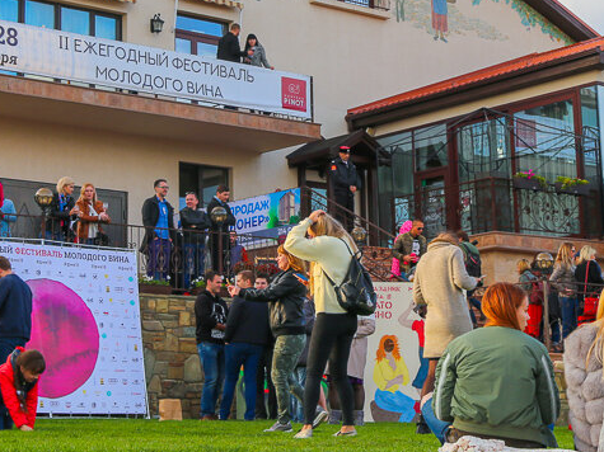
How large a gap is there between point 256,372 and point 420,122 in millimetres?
12277

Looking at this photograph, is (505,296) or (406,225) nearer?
(505,296)

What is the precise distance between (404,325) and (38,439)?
30.0ft

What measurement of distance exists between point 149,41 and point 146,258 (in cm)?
673

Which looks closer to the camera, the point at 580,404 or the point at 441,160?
the point at 580,404

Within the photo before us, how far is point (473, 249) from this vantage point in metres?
18.0

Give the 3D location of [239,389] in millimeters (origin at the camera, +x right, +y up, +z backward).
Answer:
(-843, -2204, -17382)

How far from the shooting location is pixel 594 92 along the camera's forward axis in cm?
2465

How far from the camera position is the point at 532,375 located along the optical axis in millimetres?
7894

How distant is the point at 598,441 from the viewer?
7.82 m

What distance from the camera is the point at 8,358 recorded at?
12.0 meters

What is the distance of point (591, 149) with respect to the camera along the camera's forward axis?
80.7 ft

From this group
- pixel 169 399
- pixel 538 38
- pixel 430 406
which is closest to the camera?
pixel 430 406

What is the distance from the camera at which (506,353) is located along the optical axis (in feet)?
25.4

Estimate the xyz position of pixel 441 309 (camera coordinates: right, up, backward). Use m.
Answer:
(1.13, -0.67, -10.36)

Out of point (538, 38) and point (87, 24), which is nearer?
point (87, 24)

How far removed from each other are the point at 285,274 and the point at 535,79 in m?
14.9

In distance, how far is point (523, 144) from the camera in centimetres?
2458

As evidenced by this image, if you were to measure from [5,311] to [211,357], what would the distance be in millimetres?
3192

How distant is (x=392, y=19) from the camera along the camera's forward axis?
93.5ft

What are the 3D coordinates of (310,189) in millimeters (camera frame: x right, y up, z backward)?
(183, 747, -26016)

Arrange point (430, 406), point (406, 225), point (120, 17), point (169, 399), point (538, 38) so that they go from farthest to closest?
point (538, 38) > point (120, 17) > point (406, 225) > point (169, 399) > point (430, 406)

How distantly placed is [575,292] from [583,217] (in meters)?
5.59
